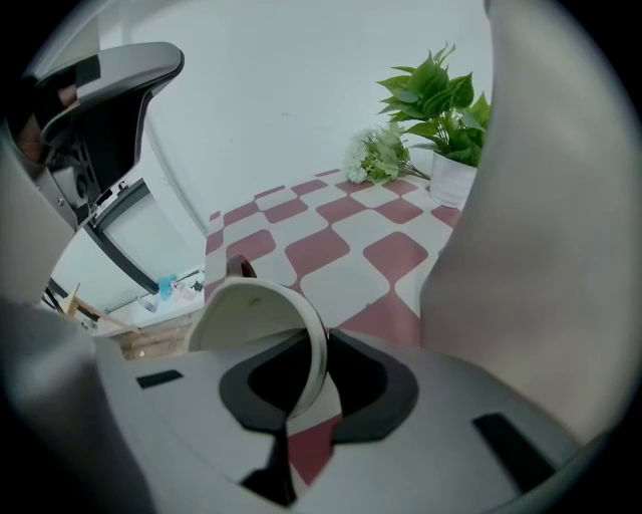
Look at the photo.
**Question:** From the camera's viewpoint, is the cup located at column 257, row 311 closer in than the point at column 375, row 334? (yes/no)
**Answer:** yes

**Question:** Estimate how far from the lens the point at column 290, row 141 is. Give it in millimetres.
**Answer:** Close to 540 millimetres.

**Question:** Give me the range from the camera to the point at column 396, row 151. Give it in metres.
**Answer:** 0.325 metres or so.

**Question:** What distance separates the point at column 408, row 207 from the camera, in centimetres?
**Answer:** About 27.2 centimetres from the camera.

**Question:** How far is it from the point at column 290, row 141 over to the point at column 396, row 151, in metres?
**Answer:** It comes to 0.436 metres.

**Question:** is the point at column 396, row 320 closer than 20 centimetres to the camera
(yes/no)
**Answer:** yes

